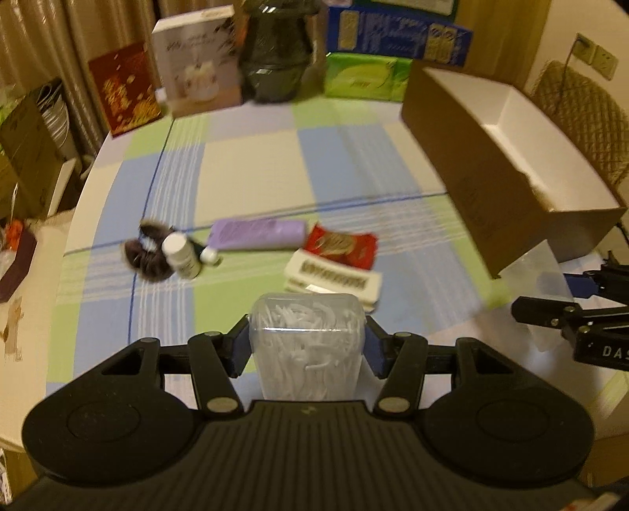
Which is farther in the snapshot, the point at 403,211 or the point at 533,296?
the point at 403,211

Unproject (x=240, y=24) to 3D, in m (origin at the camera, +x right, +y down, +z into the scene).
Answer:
(-0.118, -0.388, 0.381)

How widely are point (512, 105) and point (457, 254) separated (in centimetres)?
39.4

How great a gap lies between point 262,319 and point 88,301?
0.264 m

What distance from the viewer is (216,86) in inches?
16.99

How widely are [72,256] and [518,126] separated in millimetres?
776

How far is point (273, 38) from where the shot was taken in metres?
0.376

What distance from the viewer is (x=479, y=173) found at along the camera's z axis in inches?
11.34

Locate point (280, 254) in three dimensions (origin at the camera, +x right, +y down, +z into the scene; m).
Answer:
(-0.030, 0.005, 0.304)

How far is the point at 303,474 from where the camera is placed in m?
0.041

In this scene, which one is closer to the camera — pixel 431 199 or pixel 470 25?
pixel 431 199

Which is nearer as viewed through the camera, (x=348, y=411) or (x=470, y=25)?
(x=348, y=411)

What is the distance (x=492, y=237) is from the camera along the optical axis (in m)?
0.281

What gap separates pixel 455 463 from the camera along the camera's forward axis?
3.9cm

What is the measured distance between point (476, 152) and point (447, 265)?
137 millimetres

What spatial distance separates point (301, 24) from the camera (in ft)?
1.236

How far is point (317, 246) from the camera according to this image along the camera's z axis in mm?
289

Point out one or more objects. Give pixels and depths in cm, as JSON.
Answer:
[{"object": "small white bottle", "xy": [182, 256], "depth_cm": 25.5}, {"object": "white hair clip", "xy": [334, 279], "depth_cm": 25.8}, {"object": "purple tube", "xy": [258, 234], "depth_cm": 29.6}, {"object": "dark scrunchie", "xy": [148, 256], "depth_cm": 26.6}, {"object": "red snack packet", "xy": [341, 246], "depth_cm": 28.0}]
